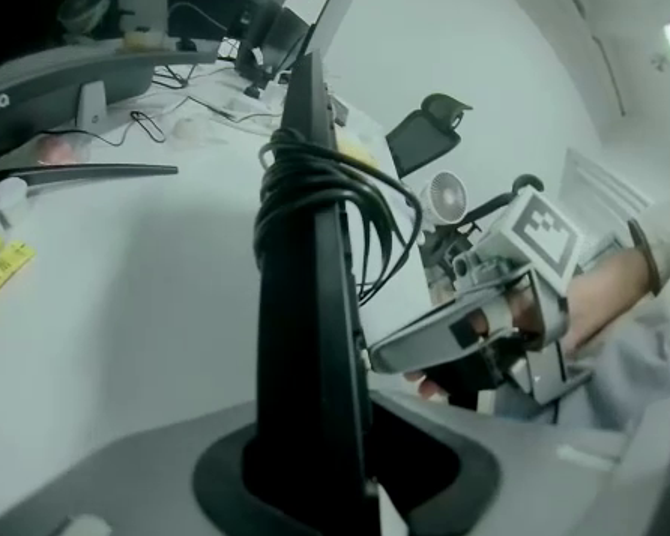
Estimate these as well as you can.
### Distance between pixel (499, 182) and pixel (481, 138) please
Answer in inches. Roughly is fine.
approx 19 inches

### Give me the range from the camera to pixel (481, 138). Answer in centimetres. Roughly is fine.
It's about 175 centimetres away.

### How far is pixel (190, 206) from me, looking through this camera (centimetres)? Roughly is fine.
That's 21 centimetres.

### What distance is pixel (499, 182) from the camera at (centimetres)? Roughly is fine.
That's 191 centimetres.

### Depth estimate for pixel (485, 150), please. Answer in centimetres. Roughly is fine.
About 179 centimetres.

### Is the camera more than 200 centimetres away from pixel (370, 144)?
no

